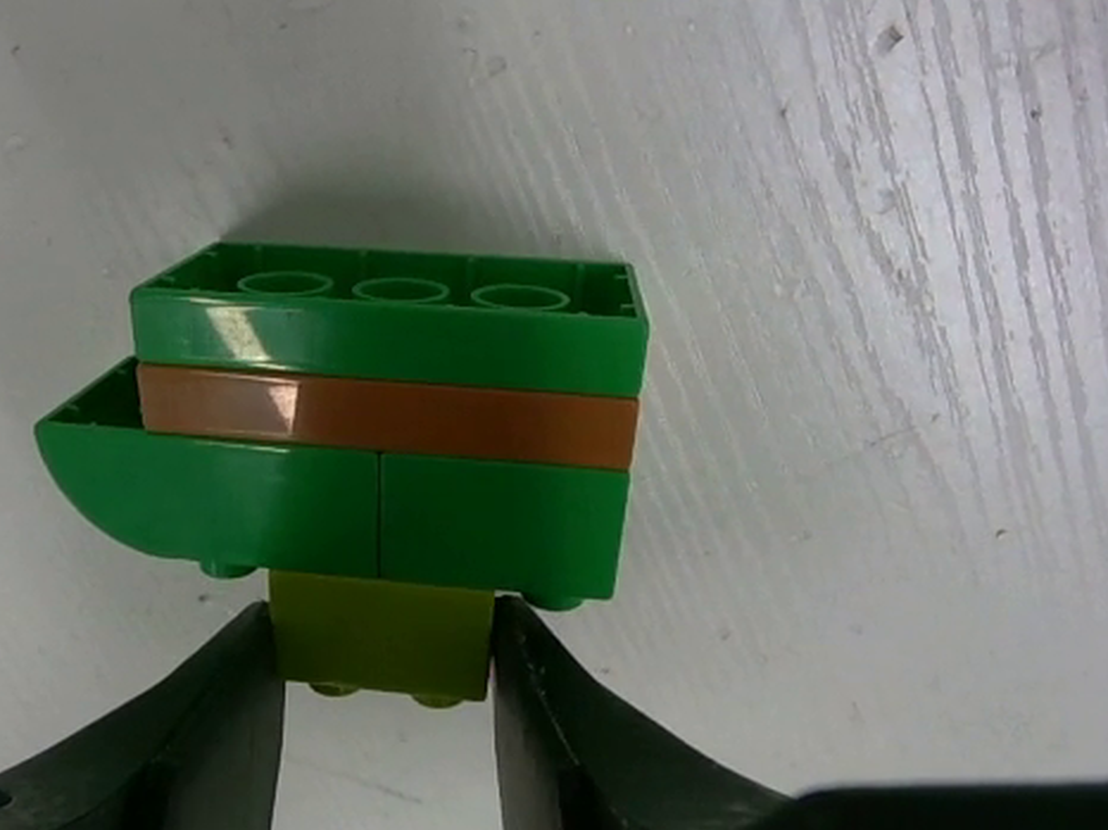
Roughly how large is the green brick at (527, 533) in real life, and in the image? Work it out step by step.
Actual span ≈ 3.2 cm
Endpoints: (381, 521), (620, 541)
Apparent span = sqrt((620 - 381)^2 + (541 - 521)^2) = 240 px
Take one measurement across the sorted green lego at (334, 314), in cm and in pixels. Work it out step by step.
Actual span ≈ 6.4 cm
Endpoints: (131, 304), (649, 331)
Apparent span = sqrt((649 - 131)^2 + (331 - 304)^2) = 519 px
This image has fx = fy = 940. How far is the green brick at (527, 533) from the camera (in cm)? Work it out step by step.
Distance from the camera = focal length * actual span / apparent span = 940 * 3.2 / 240 = 12.5 cm
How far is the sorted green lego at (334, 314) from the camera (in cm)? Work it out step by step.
Distance from the camera = focal length * actual span / apparent span = 940 * 6.4 / 519 = 11.6 cm
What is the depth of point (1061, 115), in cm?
12.0
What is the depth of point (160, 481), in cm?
12.8
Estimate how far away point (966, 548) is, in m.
0.147
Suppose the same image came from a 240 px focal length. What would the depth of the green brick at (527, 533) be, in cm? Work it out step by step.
Distance from the camera = focal length * actual span / apparent span = 240 * 3.2 / 240 = 3.2 cm
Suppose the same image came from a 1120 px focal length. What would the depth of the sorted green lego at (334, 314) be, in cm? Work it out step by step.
Distance from the camera = focal length * actual span / apparent span = 1120 * 6.4 / 519 = 13.8 cm
